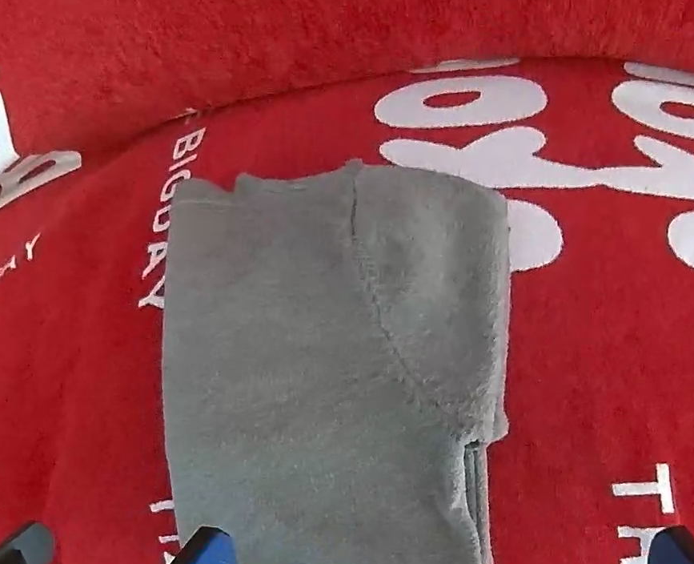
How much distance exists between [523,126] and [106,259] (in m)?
0.393

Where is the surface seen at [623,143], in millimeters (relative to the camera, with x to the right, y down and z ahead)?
(209, -121, 340)

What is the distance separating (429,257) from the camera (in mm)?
291

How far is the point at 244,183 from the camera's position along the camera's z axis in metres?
0.379

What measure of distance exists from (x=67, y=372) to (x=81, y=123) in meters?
0.246

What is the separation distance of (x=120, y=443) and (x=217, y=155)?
268 millimetres

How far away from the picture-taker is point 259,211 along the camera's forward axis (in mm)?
349

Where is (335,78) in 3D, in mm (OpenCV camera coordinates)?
(-17, -187, 430)

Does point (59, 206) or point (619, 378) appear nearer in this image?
point (619, 378)

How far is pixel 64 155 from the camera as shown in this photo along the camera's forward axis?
0.552 m

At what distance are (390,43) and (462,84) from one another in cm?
7.4

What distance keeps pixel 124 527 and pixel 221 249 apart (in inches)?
9.49

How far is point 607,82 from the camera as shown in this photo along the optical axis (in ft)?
1.211

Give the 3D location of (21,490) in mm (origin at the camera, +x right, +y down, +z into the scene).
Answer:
(-359, 189, 408)

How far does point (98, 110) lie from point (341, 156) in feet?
0.833

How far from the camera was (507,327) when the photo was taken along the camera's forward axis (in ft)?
1.001

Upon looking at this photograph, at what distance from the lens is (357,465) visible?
260 millimetres

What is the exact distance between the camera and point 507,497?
0.268 metres

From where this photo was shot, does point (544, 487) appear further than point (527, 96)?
No

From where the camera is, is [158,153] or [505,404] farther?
[158,153]

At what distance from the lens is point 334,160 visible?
40.2cm
